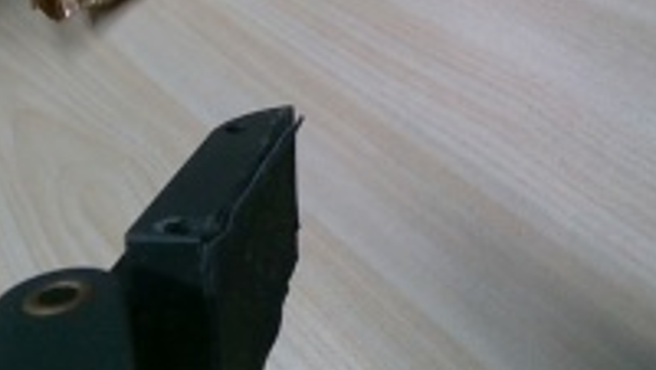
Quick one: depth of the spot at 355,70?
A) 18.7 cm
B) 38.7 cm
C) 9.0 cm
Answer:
A)
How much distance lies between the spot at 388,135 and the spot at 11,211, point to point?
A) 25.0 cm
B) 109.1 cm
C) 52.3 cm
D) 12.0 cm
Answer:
D)
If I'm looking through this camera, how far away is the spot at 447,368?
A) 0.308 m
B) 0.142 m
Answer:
B)
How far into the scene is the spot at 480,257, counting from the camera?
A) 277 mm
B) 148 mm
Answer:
B)
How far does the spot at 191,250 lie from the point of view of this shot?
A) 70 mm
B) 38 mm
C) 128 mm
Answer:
A)
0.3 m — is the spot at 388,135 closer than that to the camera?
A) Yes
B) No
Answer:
A)
